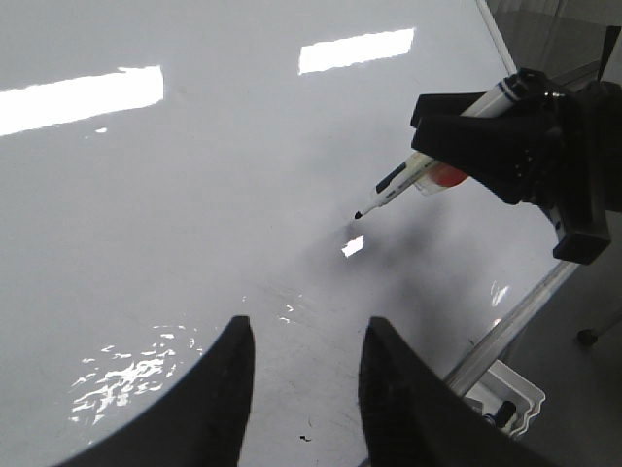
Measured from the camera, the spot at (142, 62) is 29 cm away.
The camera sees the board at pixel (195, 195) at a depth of 29 cm.
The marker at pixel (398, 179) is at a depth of 32 cm.
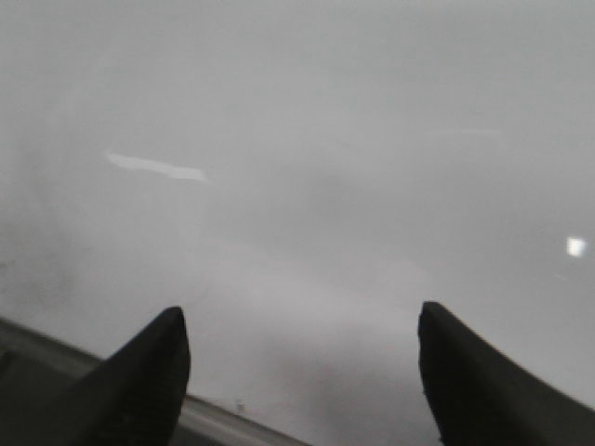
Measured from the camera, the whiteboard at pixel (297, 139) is 23 cm away.
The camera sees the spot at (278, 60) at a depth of 23 cm.
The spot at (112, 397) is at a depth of 8 cm.
